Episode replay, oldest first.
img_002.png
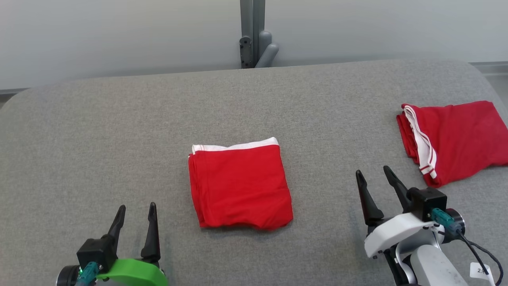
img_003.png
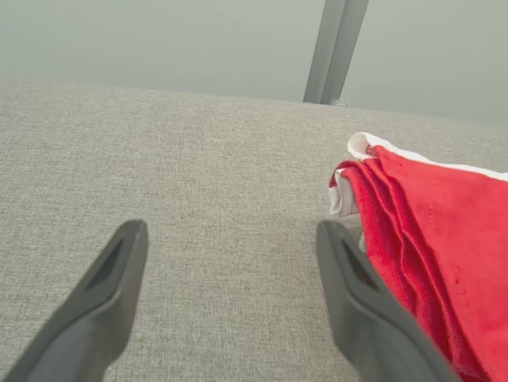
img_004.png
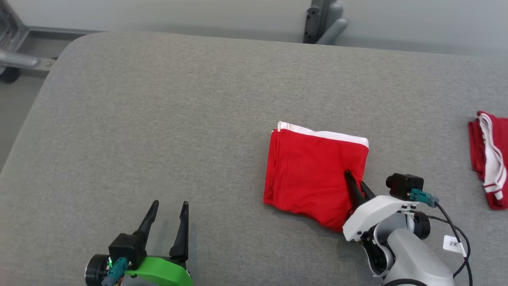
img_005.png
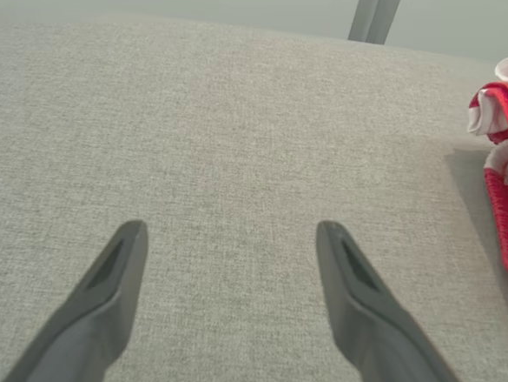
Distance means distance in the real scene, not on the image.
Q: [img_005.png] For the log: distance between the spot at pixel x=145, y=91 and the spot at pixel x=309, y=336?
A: 18.6 cm
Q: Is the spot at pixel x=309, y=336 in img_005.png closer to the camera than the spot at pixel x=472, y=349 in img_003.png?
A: no
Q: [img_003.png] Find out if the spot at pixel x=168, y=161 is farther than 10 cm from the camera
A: yes
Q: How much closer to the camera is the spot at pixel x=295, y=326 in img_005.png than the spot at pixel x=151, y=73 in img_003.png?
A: 50.9 cm
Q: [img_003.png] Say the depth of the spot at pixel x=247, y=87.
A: 71.0 cm
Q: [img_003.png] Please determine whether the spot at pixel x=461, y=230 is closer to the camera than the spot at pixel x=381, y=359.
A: no
